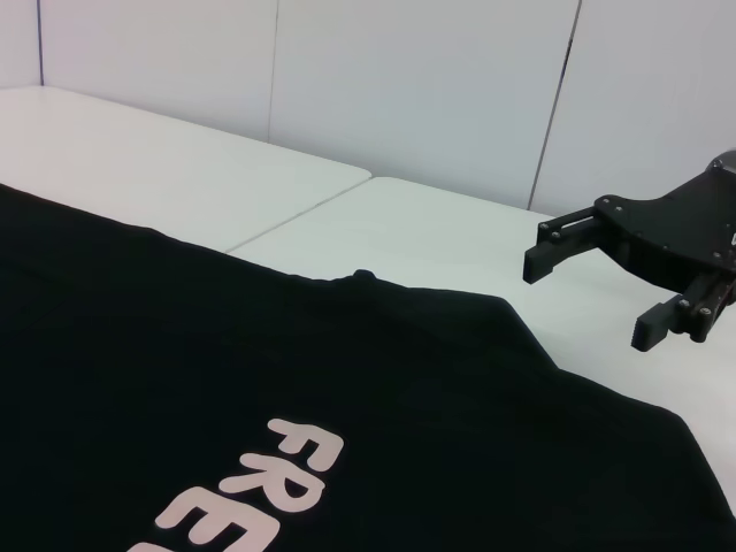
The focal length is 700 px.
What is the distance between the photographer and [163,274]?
1.803 feet

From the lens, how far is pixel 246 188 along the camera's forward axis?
776 millimetres

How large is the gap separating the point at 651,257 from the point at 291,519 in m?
0.247

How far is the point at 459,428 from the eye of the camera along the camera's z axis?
42.4 centimetres

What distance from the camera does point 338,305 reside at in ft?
1.763

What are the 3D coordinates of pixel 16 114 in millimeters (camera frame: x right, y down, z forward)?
(-433, -210, 893)

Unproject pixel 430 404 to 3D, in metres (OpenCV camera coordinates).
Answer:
(0.044, 0.078, 0.442)

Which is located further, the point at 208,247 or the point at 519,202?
the point at 519,202

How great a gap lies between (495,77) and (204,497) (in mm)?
642

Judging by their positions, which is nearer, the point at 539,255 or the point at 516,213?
the point at 539,255

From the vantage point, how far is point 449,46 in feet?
2.745

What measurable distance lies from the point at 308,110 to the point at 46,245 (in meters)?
0.451

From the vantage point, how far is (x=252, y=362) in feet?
1.499

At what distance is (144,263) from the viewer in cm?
56.1

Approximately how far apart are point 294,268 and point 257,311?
96 millimetres

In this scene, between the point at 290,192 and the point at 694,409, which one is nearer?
the point at 694,409

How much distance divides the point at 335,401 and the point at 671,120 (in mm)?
564

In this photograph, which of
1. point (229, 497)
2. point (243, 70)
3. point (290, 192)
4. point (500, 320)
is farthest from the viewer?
point (243, 70)

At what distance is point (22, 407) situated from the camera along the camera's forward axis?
385mm

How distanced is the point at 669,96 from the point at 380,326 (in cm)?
47.6

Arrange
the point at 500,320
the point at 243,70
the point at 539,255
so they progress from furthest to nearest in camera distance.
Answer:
the point at 243,70
the point at 500,320
the point at 539,255

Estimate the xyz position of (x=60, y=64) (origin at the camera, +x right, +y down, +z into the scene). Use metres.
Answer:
(-0.433, -0.312, 1.022)

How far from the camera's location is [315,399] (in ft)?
1.411
